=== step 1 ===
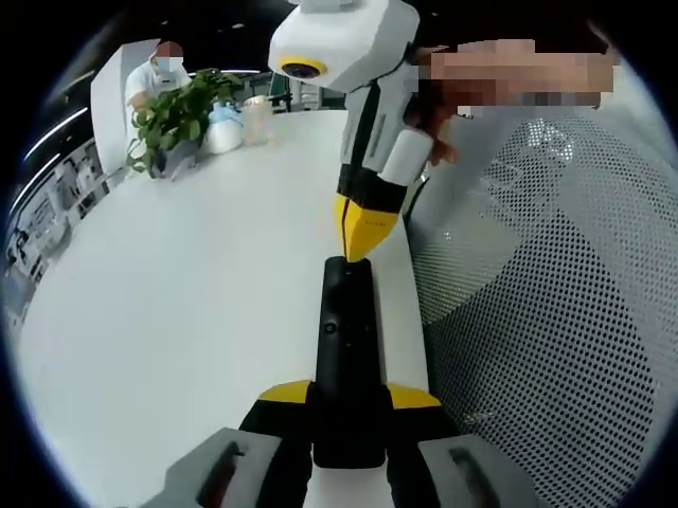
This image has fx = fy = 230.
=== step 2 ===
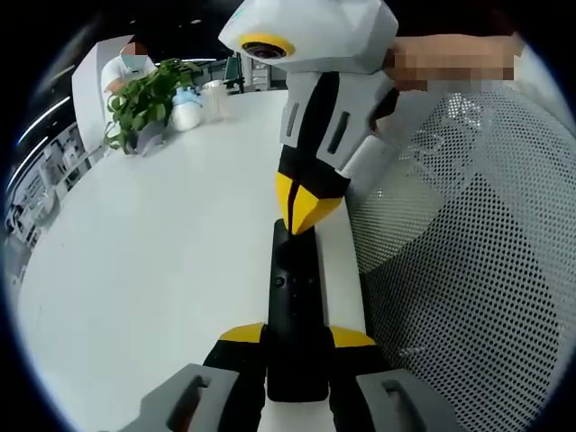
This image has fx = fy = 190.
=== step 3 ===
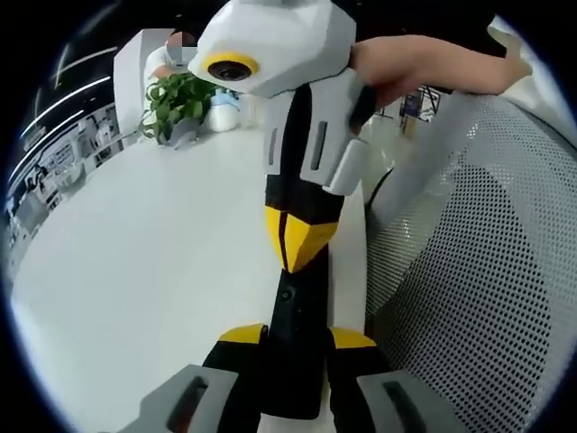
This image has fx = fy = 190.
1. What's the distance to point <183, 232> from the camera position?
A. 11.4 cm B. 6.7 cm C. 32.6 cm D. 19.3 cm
D. 19.3 cm
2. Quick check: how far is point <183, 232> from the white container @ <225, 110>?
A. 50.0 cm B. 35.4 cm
A. 50.0 cm
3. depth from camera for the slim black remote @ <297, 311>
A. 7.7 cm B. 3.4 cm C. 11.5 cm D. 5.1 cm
C. 11.5 cm
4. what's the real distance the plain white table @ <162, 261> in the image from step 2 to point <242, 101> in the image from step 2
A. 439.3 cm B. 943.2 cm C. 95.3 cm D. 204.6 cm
C. 95.3 cm
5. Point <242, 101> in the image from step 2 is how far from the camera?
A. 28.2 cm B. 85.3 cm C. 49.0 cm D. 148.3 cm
B. 85.3 cm
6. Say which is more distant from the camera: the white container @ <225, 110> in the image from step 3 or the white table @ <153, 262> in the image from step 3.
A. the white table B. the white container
B. the white container
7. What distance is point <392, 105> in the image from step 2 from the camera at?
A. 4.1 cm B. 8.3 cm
B. 8.3 cm
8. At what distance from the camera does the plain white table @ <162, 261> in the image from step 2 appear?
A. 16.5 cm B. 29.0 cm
A. 16.5 cm
